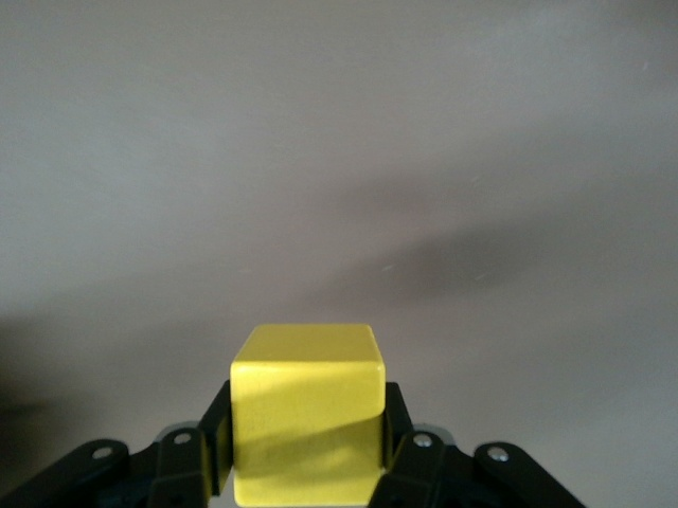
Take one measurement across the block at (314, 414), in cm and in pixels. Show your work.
Physical span ≈ 4.8 cm
Edges: (234, 415), (382, 414)
Apparent span = √((382 − 234)² + (415 − 414)²) = 148 px
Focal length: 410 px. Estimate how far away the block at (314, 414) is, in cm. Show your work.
Distance = focal length × physical span ÷ apparent span = 410 × 4.8 ÷ 148 = 13.3 cm
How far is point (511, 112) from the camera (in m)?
0.356
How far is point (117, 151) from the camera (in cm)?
34.2
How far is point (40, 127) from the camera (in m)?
0.334
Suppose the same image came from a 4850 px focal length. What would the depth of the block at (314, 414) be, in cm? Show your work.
Distance = focal length × physical span ÷ apparent span = 4850 × 4.8 ÷ 148 = 157.3 cm
